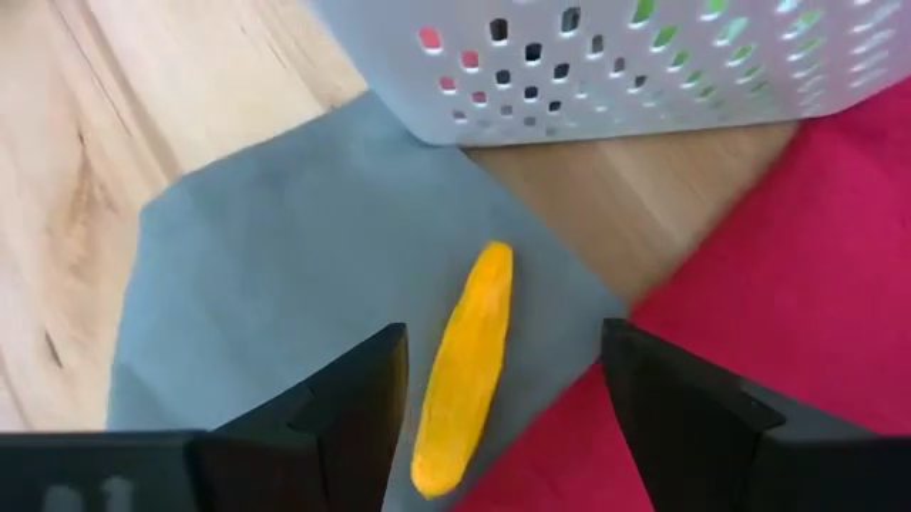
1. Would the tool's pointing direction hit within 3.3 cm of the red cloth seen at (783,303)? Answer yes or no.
No.
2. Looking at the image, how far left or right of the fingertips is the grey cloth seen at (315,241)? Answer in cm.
5.3 cm to the left.
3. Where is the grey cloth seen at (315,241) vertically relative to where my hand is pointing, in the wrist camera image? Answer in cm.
1.4 cm up.
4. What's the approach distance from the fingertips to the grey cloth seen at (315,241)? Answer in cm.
3.3 cm.
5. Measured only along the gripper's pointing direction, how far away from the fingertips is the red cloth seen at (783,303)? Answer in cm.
0.6 cm.
